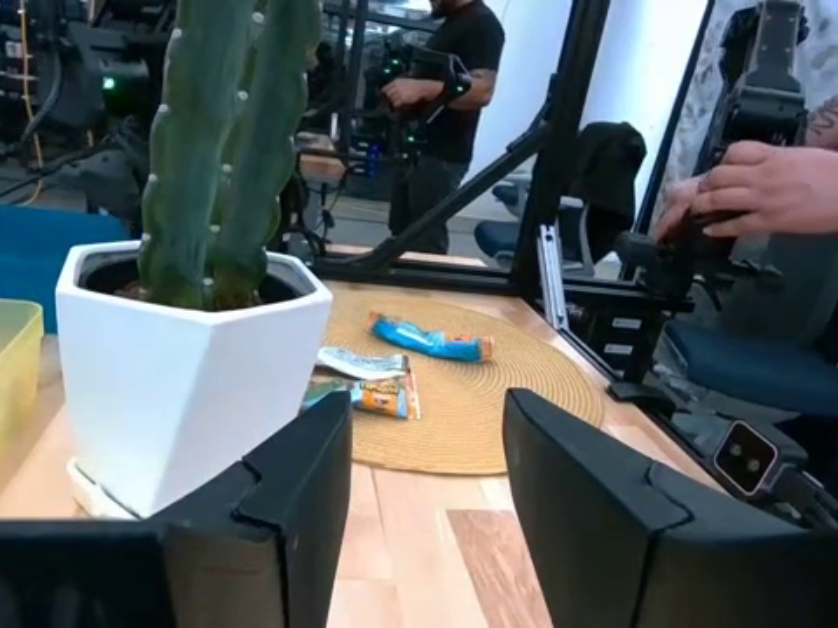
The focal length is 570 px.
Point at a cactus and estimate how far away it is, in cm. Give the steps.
Location: (243, 42)
Edges: (152, 135), (294, 163)
Apparent span = √((294 - 152)² + (163 - 135)²) = 145 px
True span ≈ 6.6 cm
Depth = focal length · true span / apparent span = 570 · 6.6 / 145 = 25.9 cm
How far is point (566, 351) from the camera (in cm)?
66.6
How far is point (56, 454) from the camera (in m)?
0.377
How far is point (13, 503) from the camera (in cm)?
33.1
